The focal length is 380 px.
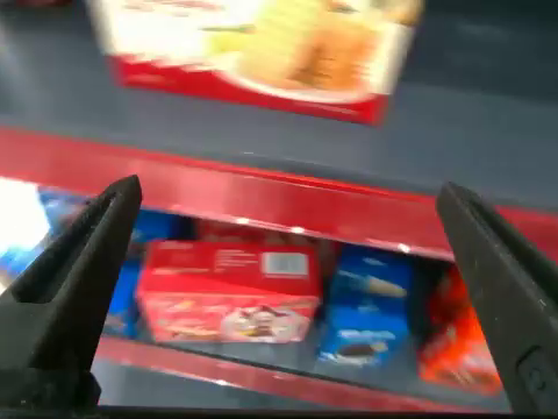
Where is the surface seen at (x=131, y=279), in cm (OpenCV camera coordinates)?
(-21.4, 10.3, 54.4)

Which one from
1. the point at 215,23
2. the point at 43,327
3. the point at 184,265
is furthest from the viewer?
the point at 184,265

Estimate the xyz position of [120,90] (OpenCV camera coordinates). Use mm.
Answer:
(-124, -94, 293)

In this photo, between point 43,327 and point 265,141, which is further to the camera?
point 265,141

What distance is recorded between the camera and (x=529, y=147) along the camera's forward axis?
29.4cm

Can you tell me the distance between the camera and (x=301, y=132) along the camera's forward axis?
0.277 meters

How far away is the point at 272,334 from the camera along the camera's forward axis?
551 mm

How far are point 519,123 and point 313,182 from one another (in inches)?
7.38

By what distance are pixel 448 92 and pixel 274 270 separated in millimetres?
291

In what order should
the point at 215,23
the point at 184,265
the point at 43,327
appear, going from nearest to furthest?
the point at 43,327 → the point at 215,23 → the point at 184,265

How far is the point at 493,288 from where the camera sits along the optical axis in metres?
0.100

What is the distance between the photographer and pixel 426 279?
0.634 meters

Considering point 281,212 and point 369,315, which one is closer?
point 281,212

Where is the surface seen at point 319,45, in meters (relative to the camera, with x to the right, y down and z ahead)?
(0.026, -0.105, 0.248)

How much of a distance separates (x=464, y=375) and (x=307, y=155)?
1.409ft

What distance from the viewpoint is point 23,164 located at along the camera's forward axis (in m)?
0.270

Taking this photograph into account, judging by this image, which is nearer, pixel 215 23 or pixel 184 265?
pixel 215 23

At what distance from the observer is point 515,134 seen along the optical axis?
0.302 meters

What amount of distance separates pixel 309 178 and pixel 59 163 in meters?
0.179

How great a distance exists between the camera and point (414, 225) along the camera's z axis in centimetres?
24.8

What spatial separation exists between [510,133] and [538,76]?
101 mm

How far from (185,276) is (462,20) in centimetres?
43.2

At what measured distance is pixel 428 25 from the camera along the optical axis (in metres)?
0.403
